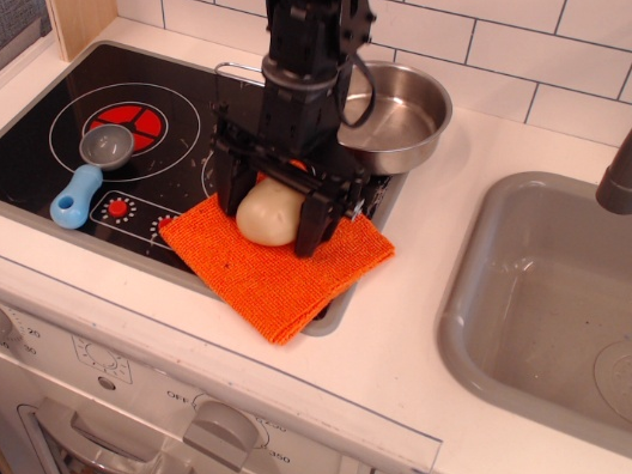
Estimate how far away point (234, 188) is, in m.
0.437
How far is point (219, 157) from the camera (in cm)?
42.3
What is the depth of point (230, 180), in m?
0.428
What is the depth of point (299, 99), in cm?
36.9
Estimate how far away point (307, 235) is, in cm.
40.8
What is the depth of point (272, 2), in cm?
36.1
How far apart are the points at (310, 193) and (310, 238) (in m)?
0.029
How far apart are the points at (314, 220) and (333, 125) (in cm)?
5.6
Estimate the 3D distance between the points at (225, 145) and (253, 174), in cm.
3.9
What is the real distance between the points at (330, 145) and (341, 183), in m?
0.023
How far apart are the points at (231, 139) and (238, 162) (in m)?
0.015
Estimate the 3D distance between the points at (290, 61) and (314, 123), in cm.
4.0
